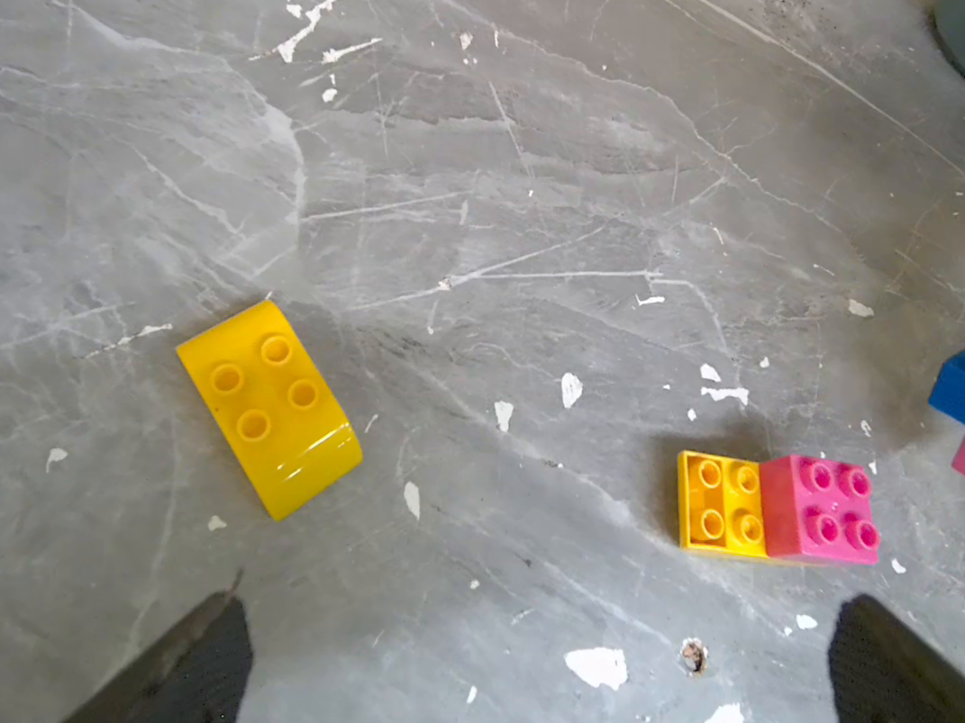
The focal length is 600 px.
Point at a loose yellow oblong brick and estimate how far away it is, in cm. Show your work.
Position in the image: (271, 408)
Edges: (225, 322), (322, 491)
Apparent size = sqrt((322 - 225)^2 + (491 - 322)^2) = 195 px
Real size: about 6.0 cm
Distance = focal length * real size / apparent size = 600 * 6.0 / 195 = 18.5 cm
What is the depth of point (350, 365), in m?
0.219
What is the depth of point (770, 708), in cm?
21.6
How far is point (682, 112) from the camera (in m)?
0.326
